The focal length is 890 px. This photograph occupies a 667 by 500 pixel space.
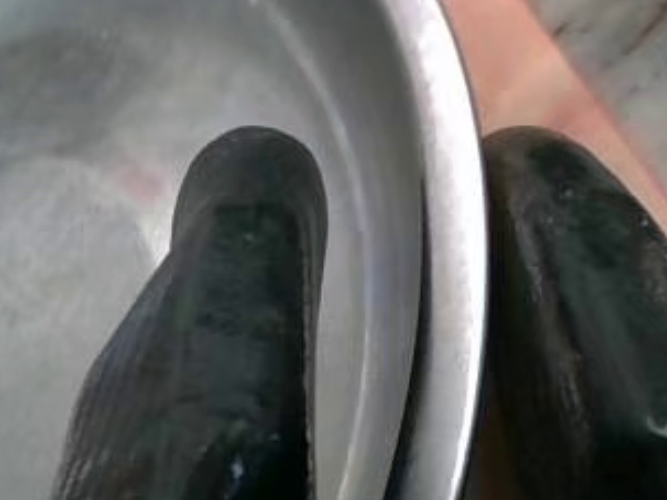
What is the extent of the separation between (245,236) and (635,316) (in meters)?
0.03

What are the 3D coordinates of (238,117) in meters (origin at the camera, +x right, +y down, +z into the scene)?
(-0.015, -0.021, 0.139)

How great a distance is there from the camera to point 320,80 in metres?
0.13

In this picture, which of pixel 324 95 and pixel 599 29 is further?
pixel 599 29

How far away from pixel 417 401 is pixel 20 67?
0.13 meters

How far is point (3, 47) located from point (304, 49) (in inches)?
3.05

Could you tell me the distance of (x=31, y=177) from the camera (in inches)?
6.34

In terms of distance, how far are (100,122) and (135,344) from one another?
0.324 ft

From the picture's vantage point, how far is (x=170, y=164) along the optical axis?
0.476 ft

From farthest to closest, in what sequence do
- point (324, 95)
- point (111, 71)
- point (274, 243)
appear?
point (111, 71) → point (324, 95) → point (274, 243)

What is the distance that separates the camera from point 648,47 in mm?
957

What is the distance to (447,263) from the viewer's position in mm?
76

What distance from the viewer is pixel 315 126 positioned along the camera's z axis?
12.7 centimetres

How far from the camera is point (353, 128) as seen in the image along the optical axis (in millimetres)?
121

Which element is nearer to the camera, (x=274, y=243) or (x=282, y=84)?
(x=274, y=243)

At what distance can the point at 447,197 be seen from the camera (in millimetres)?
80

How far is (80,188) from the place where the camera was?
15.3cm

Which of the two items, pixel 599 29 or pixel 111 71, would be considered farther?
pixel 599 29

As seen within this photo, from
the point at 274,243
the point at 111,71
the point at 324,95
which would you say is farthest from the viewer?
the point at 111,71

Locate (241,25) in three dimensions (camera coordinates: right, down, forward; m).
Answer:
(-0.015, -0.037, 0.143)

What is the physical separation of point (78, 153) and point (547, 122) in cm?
8.5

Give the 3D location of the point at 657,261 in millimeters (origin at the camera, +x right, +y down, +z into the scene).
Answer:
(25, 1, 69)
